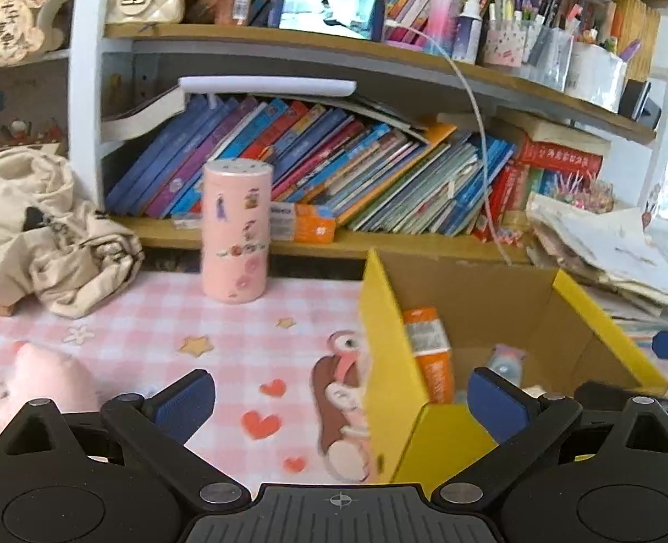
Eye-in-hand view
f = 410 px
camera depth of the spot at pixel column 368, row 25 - 49 cm
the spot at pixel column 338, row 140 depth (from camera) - 59 cm
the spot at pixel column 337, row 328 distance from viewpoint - 49 cm
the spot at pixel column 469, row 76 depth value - 51 cm
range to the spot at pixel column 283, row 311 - 50 cm
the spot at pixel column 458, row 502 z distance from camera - 6 cm
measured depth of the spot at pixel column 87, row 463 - 6 cm
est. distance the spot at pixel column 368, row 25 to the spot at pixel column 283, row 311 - 40 cm
